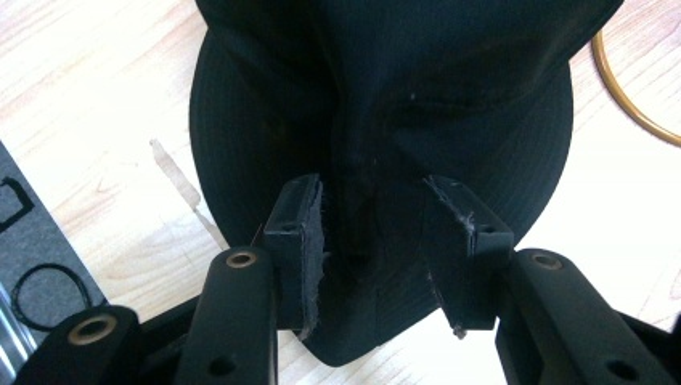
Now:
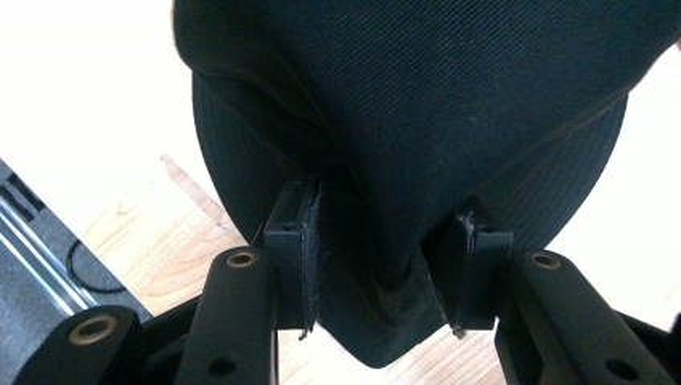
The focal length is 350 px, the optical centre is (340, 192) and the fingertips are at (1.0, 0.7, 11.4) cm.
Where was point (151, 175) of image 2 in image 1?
[137, 158]
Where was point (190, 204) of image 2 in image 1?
[170, 188]
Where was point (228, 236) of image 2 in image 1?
[202, 223]
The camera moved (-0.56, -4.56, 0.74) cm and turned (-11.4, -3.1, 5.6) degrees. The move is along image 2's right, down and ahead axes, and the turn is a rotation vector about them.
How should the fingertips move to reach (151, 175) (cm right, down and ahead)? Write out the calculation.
Same point in image 1: (137, 158)
Lens distortion: small
Without the rotation = (137, 158) rotated by (11.4, 3.1, -5.6) degrees = (150, 107)
Parallax in y = 107 - 175 = -68 px
Pixels from centre = 107 - 192 = -85 px
Depth = (focal length · move down - pixels from centre · move ahead) / parallax = (350 · (-4.56) - (-85) · 0.74) / (-68) = (-1596 - (-62.9)) / (-68) = -1533.1 / (-68) = 22.5 cm
Right of the camera = (x - centre x) · depth / focal length = (151 - 340) · 22.5 / 350 = -12.2 cm
Down from the camera = (y - centre y) · depth / focal length = (175 - 192) · 22.5 / 350 = -1.1 cm
Offset = (right, down, depth) - fingertips = (-12.2, -1.1, 22.5) - (1.0, 0.7, 11.4) = (-13.2, -1.8, 11.1) cm
If I closed now, would that point be between the fingertips? no
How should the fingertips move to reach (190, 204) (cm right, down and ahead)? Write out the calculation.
Same point in image 1: (170, 188)
Lens distortion: small
Without the rotation = (170, 188) rotated by (11.4, 3.1, -5.6) degrees = (187, 134)
Parallax in y = 134 - 204 = -70 px
Pixels from centre = 134 - 192 = -58 px
Depth = (focal length · move down - pixels from centre · move ahead) / parallax = (350 · (-4.56) - (-58) · 0.74) / (-70) = (-1596 - (-42.92)) / (-70) = -1553.08 / (-70) = 22.2 cm
Right of the camera = (x - centre x) · depth / focal length = (190 - 340) · 22.2 / 350 = -9.5 cm
Down from the camera = (y - centre y) · depth / focal length = (204 - 192) · 22.2 / 350 = 0.8 cm
Offset = (right, down, depth) - fingertips = (-9.5, 0.8, 22.2) - (1.0, 0.7, 11.4) = (-10.5, 0.1, 10.8) cm
If I closed now, would that point be between the fingertips? no
